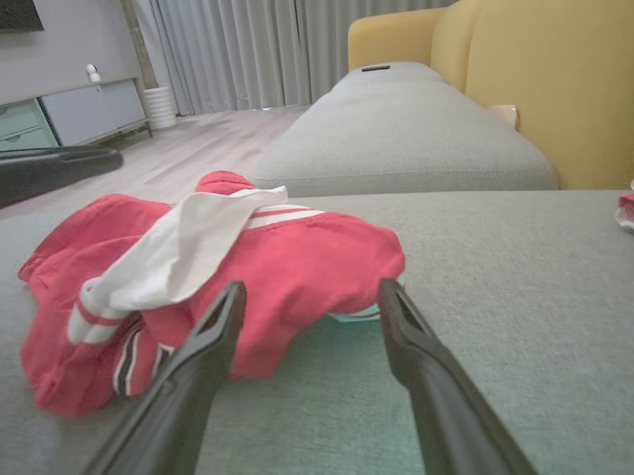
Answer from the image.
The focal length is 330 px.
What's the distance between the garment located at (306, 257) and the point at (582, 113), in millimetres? approximately 600 mm
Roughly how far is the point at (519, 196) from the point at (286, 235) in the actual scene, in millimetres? approximately 290 mm
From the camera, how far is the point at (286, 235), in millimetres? approximately 171 mm
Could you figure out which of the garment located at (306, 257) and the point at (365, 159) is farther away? the point at (365, 159)
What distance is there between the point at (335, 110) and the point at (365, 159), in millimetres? approximately 399 mm
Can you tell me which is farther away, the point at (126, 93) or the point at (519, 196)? the point at (126, 93)
